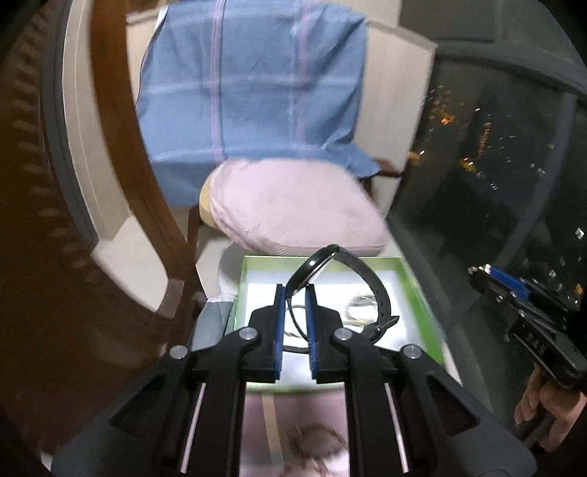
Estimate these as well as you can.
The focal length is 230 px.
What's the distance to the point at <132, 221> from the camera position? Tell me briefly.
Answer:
The depth is 1.076 meters.
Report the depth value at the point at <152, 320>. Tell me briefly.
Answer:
0.181 meters or so.
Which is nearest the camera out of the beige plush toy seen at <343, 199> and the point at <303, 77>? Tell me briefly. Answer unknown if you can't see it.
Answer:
unknown
